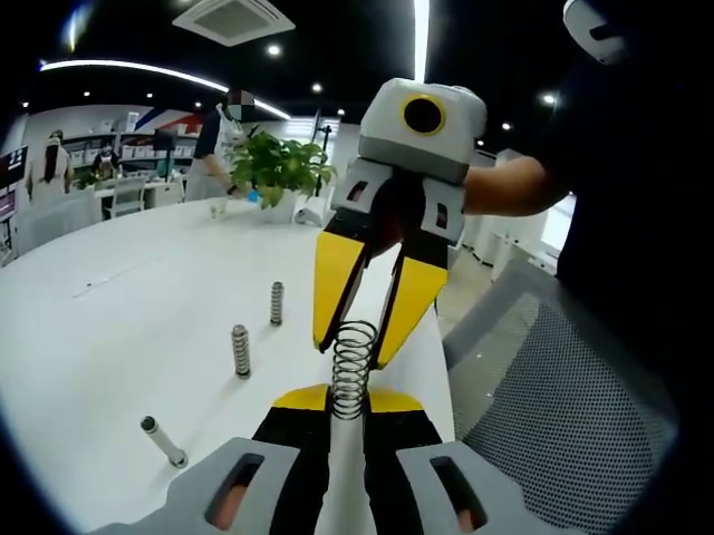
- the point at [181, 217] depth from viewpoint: 70.3 centimeters
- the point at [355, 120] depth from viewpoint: 419.4 centimeters
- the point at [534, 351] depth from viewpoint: 19.4 centimeters
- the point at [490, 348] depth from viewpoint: 27.1 centimeters
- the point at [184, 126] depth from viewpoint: 318.3 centimeters
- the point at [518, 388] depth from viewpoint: 18.9 centimeters
